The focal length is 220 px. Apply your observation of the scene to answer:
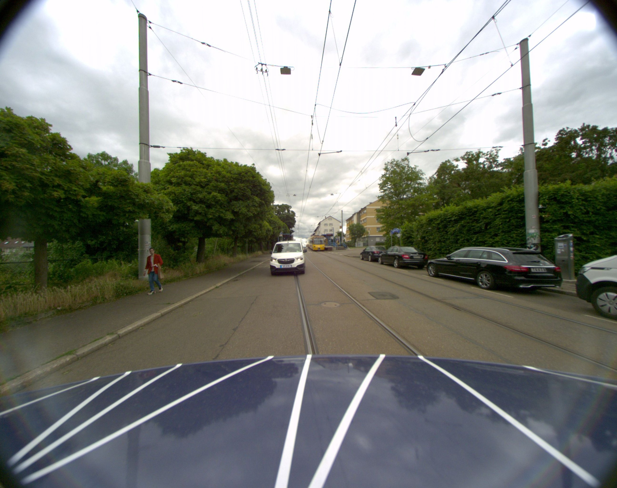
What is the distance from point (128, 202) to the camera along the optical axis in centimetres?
581

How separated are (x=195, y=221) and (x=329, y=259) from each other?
1308 cm

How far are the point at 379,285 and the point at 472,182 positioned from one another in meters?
35.1

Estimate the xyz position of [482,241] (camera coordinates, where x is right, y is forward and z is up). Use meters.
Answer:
(9.68, 12.17, 0.28)

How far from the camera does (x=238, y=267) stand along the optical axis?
1664 centimetres

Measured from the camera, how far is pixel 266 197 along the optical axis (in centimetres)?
1251

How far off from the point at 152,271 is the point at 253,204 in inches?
225

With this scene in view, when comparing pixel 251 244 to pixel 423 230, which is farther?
pixel 251 244

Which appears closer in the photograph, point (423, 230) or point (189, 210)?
point (189, 210)

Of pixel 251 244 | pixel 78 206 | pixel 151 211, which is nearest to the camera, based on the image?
pixel 78 206

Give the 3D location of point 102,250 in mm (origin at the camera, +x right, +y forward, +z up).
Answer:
(-15566, 16303, -269)

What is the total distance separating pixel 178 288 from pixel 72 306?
3381 millimetres

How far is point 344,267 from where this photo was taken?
14012 millimetres

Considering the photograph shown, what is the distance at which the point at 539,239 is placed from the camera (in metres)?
9.26

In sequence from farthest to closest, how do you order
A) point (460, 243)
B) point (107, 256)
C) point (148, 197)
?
point (107, 256)
point (460, 243)
point (148, 197)

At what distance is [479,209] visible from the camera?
40.3 feet

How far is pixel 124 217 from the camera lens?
19.3 ft

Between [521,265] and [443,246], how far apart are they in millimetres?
9767

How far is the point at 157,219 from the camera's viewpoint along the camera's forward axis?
23.0ft

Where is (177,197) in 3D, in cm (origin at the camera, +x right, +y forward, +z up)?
(-583, 955, 216)

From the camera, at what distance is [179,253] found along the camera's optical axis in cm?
1172

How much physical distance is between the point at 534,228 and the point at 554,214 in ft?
2.56

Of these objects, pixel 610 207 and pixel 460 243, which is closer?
pixel 610 207
